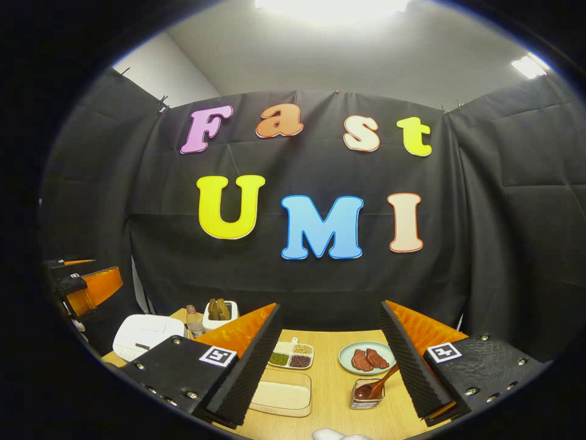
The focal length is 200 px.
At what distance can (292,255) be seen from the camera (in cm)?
84.0

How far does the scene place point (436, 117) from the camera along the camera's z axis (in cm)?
82.8

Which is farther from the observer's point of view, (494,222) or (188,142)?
(188,142)

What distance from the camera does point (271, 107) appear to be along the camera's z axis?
90.8 centimetres

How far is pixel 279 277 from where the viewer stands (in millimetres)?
842

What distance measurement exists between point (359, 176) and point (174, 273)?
1.057 metres

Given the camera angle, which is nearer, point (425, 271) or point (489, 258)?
point (489, 258)

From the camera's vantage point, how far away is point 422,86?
1.020 m

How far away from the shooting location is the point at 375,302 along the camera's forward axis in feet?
2.552

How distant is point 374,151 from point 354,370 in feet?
3.426

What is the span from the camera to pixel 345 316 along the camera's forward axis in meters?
0.792

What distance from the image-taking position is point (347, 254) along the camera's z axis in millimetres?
819

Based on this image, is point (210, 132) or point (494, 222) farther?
point (210, 132)

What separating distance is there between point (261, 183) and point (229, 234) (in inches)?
11.45

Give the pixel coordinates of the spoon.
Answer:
[376, 387]

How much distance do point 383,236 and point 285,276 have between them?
0.484 meters

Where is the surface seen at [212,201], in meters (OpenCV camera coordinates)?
(-0.381, -0.098, 0.866)

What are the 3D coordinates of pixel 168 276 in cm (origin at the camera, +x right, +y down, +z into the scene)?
(-66.3, 31.5, 82.4)
